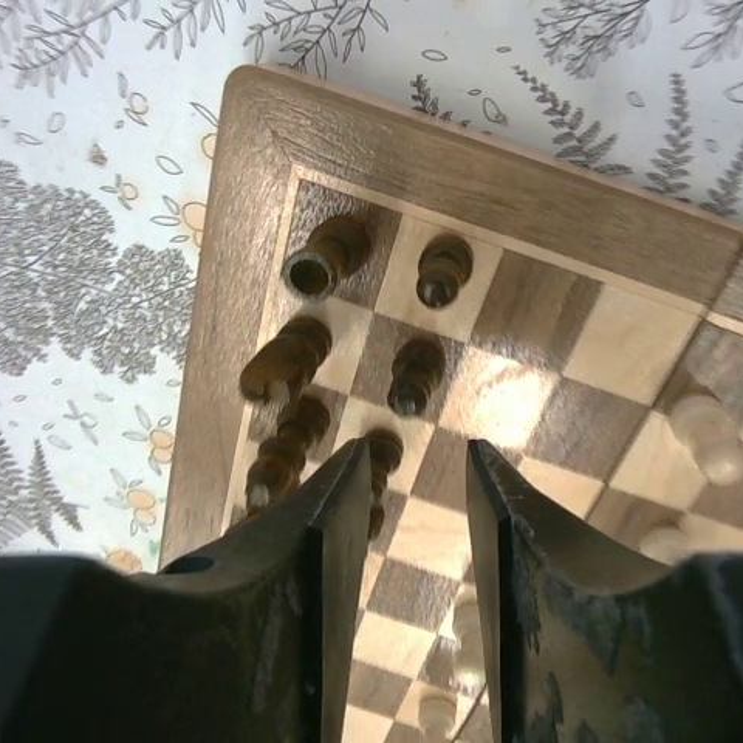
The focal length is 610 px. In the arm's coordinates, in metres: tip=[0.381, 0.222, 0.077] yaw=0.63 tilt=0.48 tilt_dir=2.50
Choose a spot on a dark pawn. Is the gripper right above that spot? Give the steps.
Dark pawn: at (383, 452)
Going straight down, the gripper lands at: (425, 419)
Error right in the picture ≈ -0.017 m
Error up in the picture ≈ -0.022 m
Picture right, in the arm's axes = (cos(yaw), sin(yaw)) = (cos(0.63), sin(0.63)) = (0.808, 0.589)
Picture up, in the arm's axes = (-sin(yaw), cos(yaw)) = (-0.589, 0.808)
Move = error right × picture right + error up × picture up = -0.017 × (0.808, 0.589) + (-0.022) × (-0.589, 0.808) = (-0.001, -0.028) m
Goal = tip + move = (0.381, 0.222) + (-0.001, -0.028) = (0.380, 0.194) m
Length of the move = √((-0.001)² + (-0.028)²) = 0.028 m
Lined up (within 0.02 m)? 0.028 ≥ 0.02, so no
